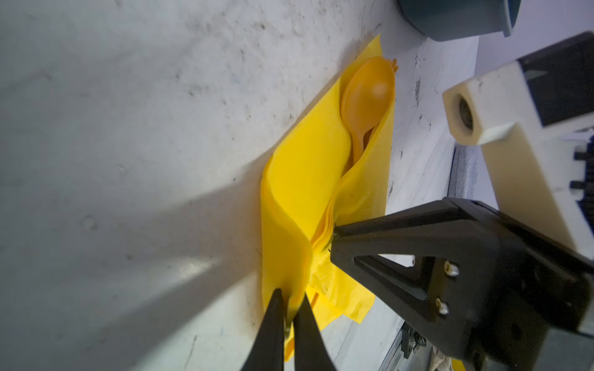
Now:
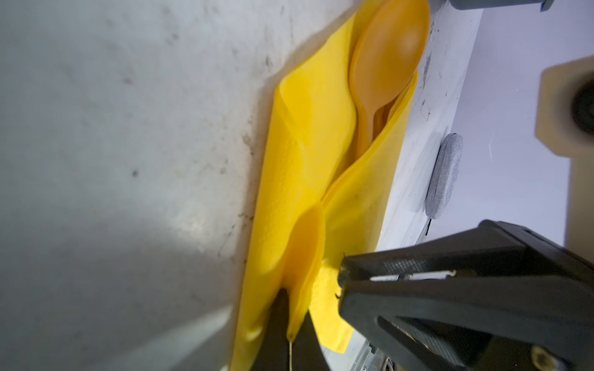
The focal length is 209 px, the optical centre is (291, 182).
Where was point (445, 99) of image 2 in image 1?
hidden
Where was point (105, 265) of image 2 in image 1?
[224, 222]
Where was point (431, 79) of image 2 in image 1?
[426, 97]
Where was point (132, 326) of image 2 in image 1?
[232, 258]
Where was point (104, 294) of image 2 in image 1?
[223, 237]
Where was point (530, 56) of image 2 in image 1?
hidden
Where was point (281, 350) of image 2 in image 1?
on the gripper
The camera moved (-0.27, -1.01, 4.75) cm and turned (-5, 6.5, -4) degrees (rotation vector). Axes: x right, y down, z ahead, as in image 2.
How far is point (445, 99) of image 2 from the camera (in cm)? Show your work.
Same point in image 1: hidden, so can't triangulate
Estimated depth ≈ 31.4 cm
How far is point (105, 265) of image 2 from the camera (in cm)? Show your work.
Same point in image 1: (224, 222)
Lens distortion: small
With the camera's turn undone = (224, 222) rotated by (5, -6.5, 4) degrees = (196, 199)
Disparity in x = 196 − 105 = 91 px
Pixels from centre = 196 − 291 = -95 px
Depth = (focal length × move right − pixels from centre × move ahead) / disparity = (209 × (-0.27) − (-95) × 4.75) / 91 = (-56.43 − (-451.25)) / 91 = 394.82 / 91 = 4.3 cm
